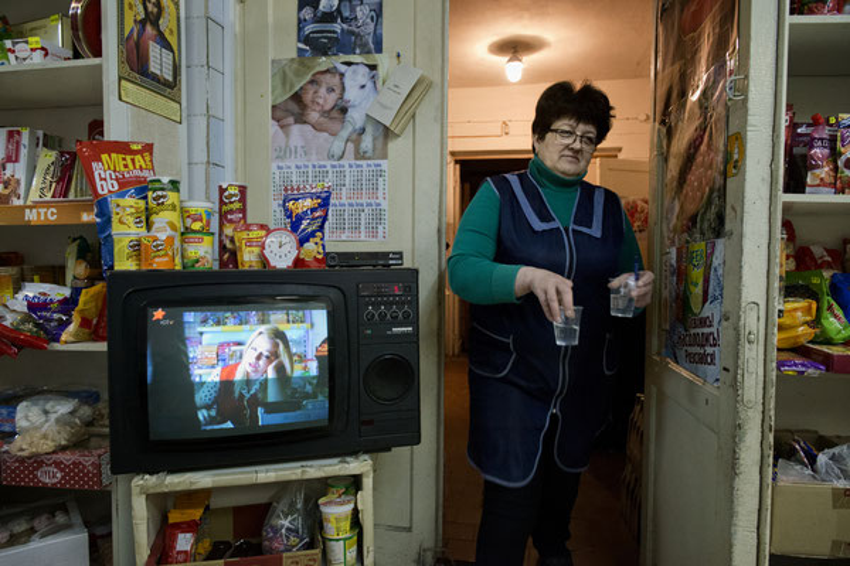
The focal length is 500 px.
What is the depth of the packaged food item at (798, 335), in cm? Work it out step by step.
Opposite edges: (776, 340), (815, 333)
Physical size ~ 9.8 cm
Size in pixels = sqrt((815 - 776)**2 + (340 - 333)**2) = 40 px
Distance from the camera = focal length * physical size / size in pixels = 500 * 9.8 / 40 = 122.5 cm
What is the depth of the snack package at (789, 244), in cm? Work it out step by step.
Opposite edges: (787, 218), (791, 271)
Physical size ~ 15.3 cm
Size in pixels = sqrt((791 - 787)**2 + (271 - 218)**2) = 53 px
Distance from the camera = focal length * physical size / size in pixels = 500 * 15.3 / 53 = 144.3 cm
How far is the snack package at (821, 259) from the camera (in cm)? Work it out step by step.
Opposite edges: (795, 259), (840, 259)
Physical size ~ 13.3 cm
Size in pixels = 840 - 795 = 45 px
Distance from the camera = focal length * physical size / size in pixels = 500 * 13.3 / 45 = 147.8 cm
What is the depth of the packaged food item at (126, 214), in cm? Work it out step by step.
Opposite edges: (128, 198), (128, 234)
Physical size ~ 8.3 cm
Size in pixels = 234 - 198 = 36 px
Distance from the camera = focal length * physical size / size in pixels = 500 * 8.3 / 36 = 115.3 cm
